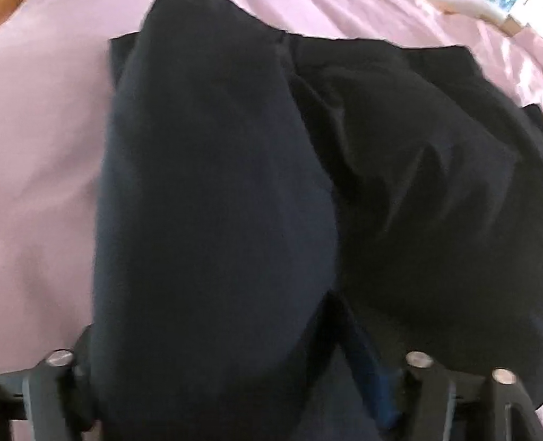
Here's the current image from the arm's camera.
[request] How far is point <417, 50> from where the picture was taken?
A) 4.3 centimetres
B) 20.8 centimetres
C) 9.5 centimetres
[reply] B) 20.8 centimetres
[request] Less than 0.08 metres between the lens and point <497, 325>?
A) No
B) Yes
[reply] A) No
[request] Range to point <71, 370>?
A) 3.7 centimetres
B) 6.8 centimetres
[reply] B) 6.8 centimetres
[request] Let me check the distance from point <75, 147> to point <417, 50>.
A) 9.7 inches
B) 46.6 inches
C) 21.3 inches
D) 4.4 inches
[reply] A) 9.7 inches
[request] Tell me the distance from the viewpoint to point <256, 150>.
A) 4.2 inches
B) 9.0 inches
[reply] A) 4.2 inches
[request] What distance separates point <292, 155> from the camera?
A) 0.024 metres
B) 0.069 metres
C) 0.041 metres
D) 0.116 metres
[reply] D) 0.116 metres
